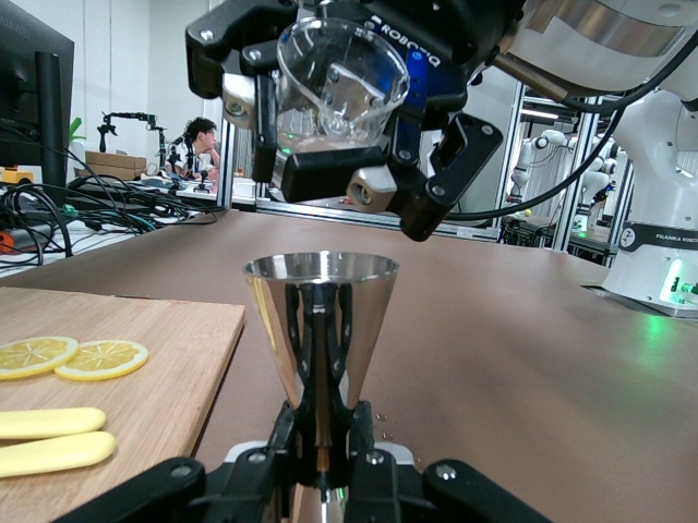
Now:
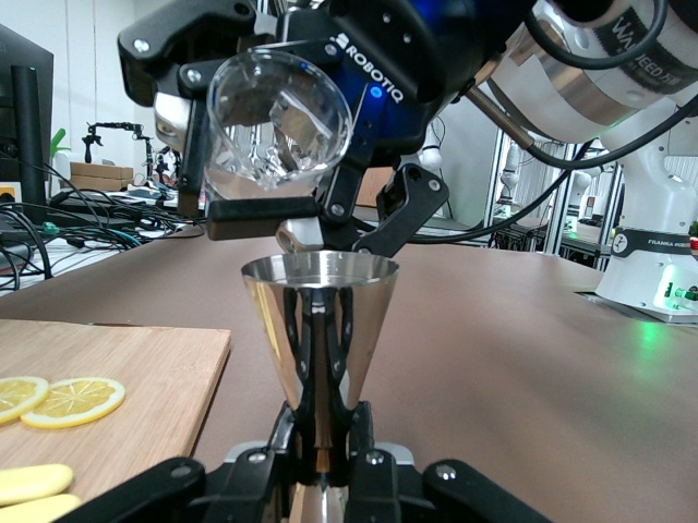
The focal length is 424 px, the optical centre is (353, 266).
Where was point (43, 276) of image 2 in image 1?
[64, 254]
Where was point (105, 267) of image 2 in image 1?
[123, 248]
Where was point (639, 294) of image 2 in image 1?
[645, 288]
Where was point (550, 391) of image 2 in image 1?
[552, 372]
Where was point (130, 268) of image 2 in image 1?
[147, 249]
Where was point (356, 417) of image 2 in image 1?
on the gripper
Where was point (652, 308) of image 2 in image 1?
[658, 302]
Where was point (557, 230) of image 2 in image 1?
[566, 228]
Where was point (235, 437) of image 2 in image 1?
[249, 401]
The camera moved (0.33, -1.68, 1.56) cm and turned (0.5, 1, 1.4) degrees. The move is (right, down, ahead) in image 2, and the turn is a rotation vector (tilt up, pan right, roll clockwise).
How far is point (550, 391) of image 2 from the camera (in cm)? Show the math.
Match in image 1: (552, 372)
Lens distortion: small
Without the rotation = (552, 372) rotated by (-0.5, -1, -1.4) degrees = (546, 370)
Disparity in y = 370 - 391 = -21 px
Pixels from centre = 370 - 266 = 104 px
Depth = (focal length * move down - pixels from centre * move ahead) / disparity = (424 * (-1.68) - 104 * 1.56) / (-21) = (-712.32 - 162.24) / (-21) = -874.56 / (-21) = 41.6 cm
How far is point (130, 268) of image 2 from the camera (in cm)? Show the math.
Match in image 1: (147, 249)
Lens distortion: small
Without the rotation = (147, 249) rotated by (-0.5, -1, -1.4) degrees = (138, 258)
Disparity in y = 258 - 268 = -10 px
Pixels from centre = 258 - 266 = -8 px
Depth = (focal length * move down - pixels from centre * move ahead) / disparity = (424 * (-1.68) - (-8) * 1.56) / (-10) = (-712.32 - (-12.48)) / (-10) = -699.84 / (-10) = 70.0 cm
